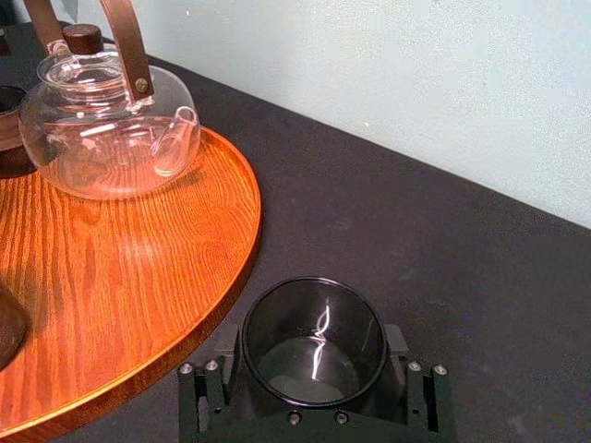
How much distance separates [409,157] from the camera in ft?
1.258

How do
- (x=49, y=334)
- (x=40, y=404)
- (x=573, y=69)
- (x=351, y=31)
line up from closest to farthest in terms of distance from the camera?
(x=40, y=404)
(x=49, y=334)
(x=573, y=69)
(x=351, y=31)

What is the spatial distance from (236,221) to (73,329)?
134mm

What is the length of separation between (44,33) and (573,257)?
0.466m

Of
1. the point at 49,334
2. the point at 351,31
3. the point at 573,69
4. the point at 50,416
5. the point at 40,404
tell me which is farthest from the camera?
the point at 351,31

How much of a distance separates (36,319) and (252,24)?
375 millimetres

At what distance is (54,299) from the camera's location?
0.239 m

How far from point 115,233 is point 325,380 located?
198 millimetres

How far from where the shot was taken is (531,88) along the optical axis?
11.29 inches

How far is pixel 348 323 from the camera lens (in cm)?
19.3

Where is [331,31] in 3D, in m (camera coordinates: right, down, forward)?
(0.035, -0.199, 0.367)

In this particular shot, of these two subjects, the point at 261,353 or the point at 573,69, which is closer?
the point at 261,353

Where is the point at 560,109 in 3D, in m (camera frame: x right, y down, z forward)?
(0.206, -0.093, 0.282)

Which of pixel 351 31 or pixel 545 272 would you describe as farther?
pixel 351 31

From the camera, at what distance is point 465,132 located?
13.30 inches

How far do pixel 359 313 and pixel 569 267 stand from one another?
0.652 ft

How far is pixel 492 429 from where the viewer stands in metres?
0.192

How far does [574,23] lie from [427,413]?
0.281 m

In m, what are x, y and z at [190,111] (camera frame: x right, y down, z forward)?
(-0.076, -0.083, 0.258)

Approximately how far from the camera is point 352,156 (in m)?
0.380

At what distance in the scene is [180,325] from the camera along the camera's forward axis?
0.745ft

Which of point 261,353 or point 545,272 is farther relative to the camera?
point 545,272

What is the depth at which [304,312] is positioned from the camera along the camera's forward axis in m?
0.200
